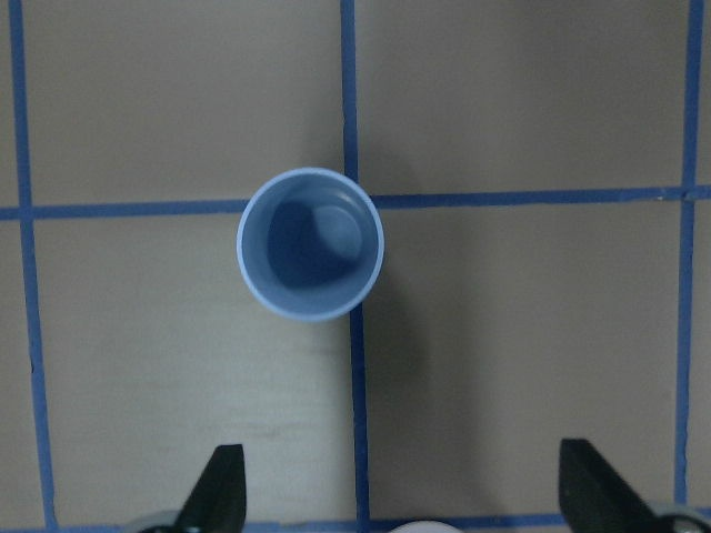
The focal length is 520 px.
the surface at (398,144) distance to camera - 37.8 centimeters.
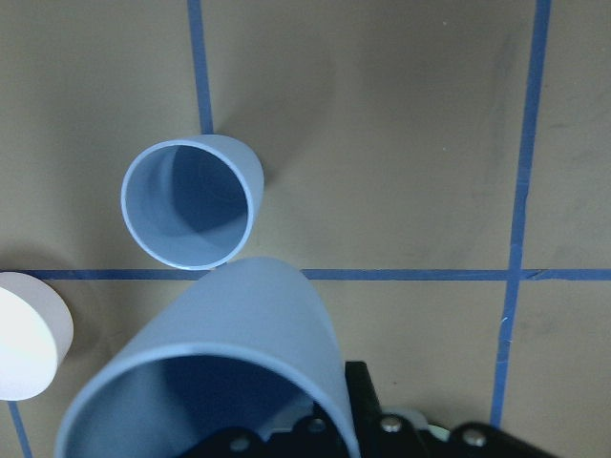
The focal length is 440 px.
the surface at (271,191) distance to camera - 35.1 centimeters.
